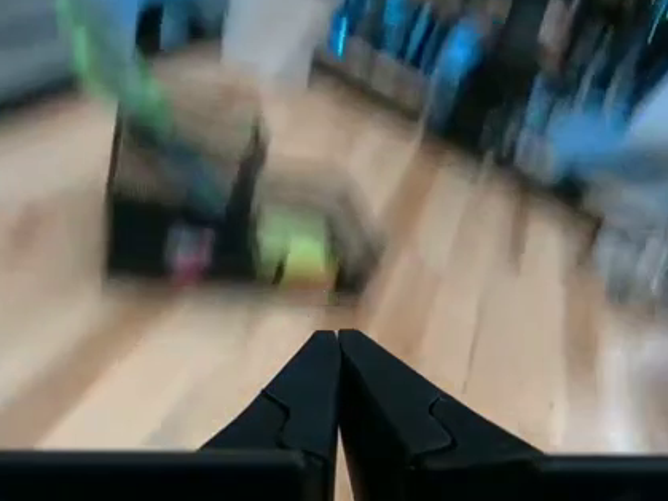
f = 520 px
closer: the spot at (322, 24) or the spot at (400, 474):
The spot at (400, 474)
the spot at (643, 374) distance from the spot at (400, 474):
56 cm
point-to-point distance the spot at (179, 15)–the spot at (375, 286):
49 cm
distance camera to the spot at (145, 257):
36 cm
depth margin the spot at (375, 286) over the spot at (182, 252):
8 cm
